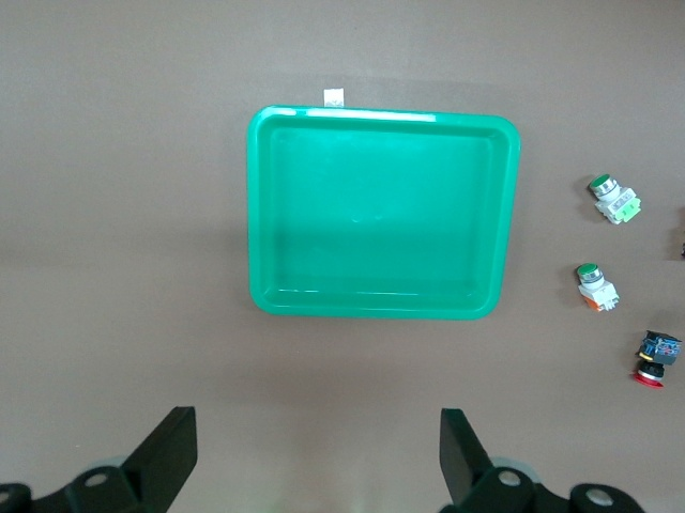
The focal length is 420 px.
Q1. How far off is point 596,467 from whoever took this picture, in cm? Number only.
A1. 66.1

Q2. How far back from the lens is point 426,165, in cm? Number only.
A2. 53.3

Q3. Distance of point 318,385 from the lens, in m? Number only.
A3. 0.606

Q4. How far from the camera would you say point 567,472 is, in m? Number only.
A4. 0.662

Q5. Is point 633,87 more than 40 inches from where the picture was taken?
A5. no

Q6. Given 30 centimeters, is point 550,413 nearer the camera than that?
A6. no

